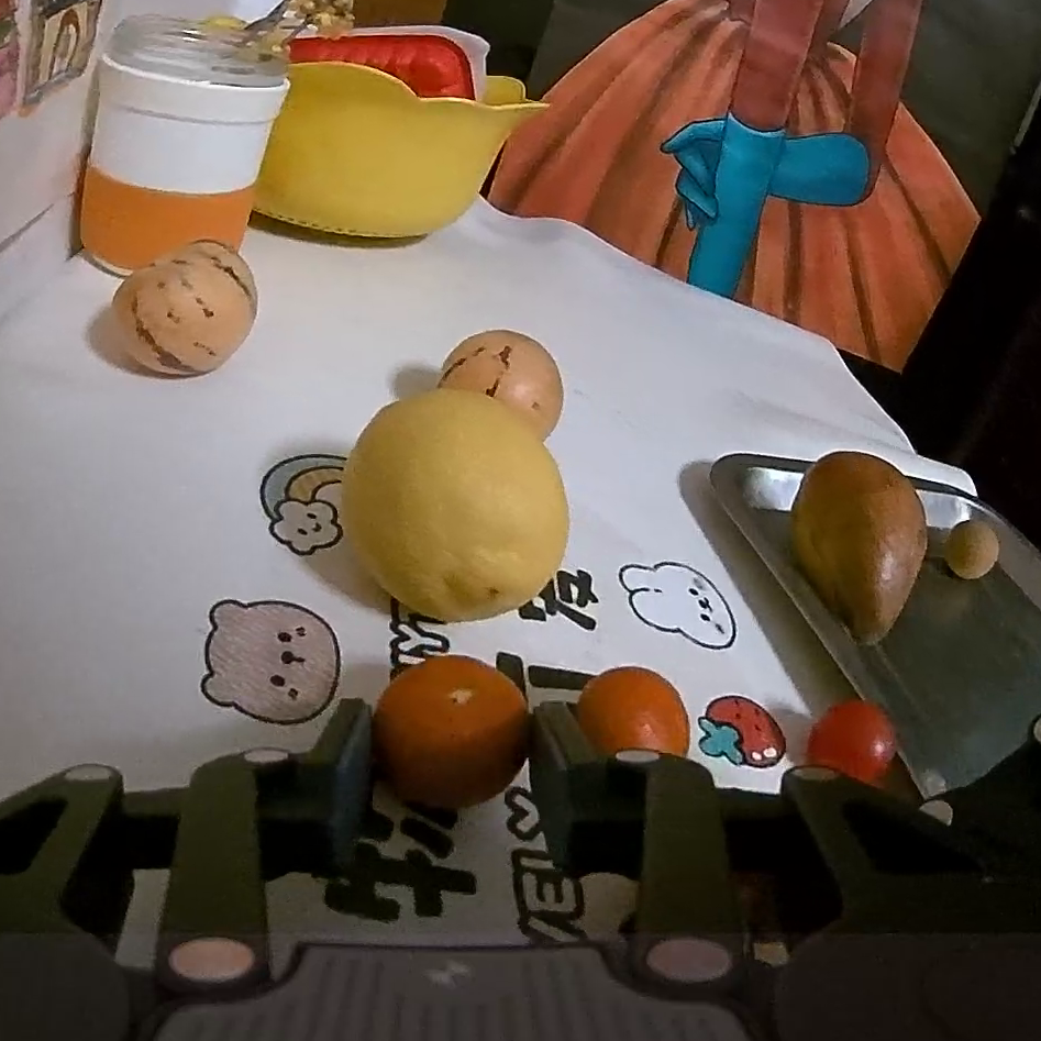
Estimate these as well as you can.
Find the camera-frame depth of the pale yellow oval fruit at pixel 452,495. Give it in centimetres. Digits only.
18.5
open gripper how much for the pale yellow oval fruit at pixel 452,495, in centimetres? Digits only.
5.8
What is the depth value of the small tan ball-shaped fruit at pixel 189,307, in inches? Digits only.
9.7
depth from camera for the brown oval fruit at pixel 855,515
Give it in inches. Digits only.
9.9
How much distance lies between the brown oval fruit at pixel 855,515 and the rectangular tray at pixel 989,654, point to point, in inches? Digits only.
4.1
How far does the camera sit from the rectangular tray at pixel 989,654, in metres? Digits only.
0.278
